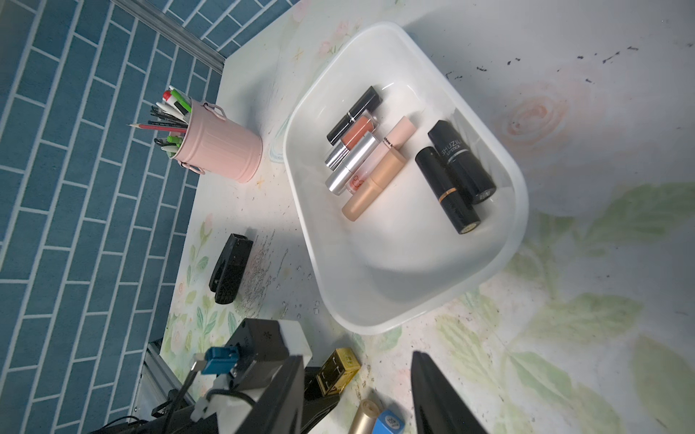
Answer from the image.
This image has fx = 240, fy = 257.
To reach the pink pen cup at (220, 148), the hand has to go left.
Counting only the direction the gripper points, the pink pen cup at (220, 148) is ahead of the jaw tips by 338 mm.
